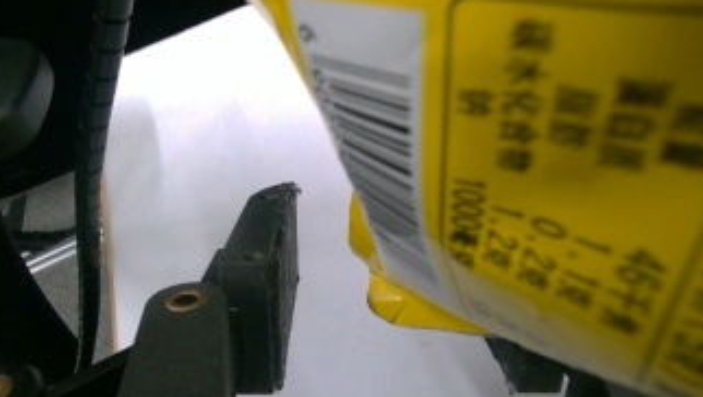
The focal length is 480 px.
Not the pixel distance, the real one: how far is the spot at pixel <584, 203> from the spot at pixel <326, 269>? 14.2 centimeters
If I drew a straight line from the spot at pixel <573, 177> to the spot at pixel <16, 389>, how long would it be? 7.3 centimeters
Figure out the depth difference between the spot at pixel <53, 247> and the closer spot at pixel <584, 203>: 108.7 centimeters
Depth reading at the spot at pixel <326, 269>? 18.9 centimeters
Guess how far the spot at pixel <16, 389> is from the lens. 5.8 centimeters
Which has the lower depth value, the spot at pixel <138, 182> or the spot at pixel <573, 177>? the spot at pixel <573, 177>
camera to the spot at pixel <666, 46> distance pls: 4.4 centimeters
